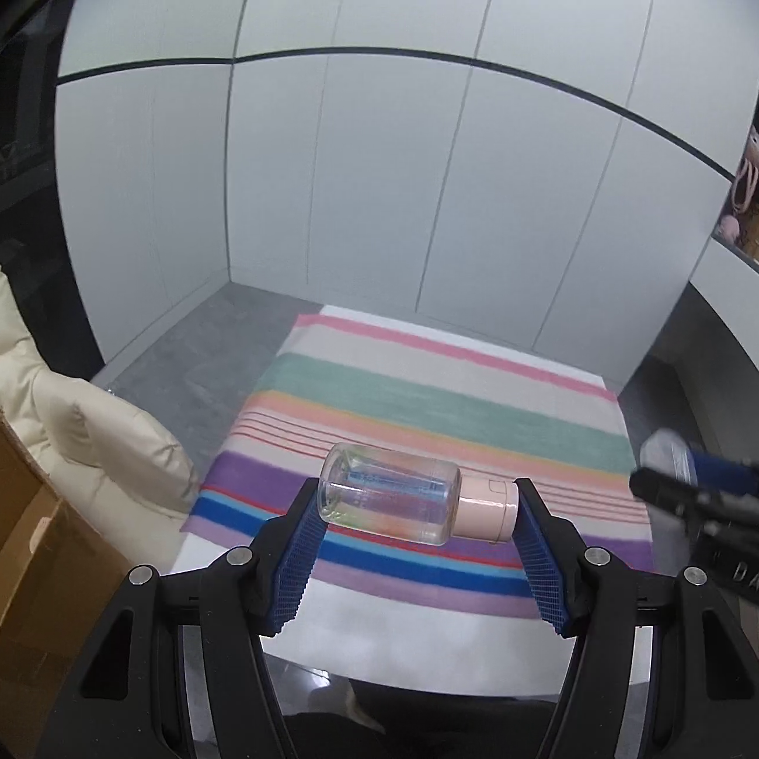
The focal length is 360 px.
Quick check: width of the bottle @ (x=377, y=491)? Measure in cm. I'd say 2.6 centimeters.
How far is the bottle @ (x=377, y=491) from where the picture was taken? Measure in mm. Looks like 104 millimeters.
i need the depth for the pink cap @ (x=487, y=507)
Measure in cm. It's roughly 9.7 centimeters from the lens.
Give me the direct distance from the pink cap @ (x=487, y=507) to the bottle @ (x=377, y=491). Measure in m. Straight line: 0.033 meters.
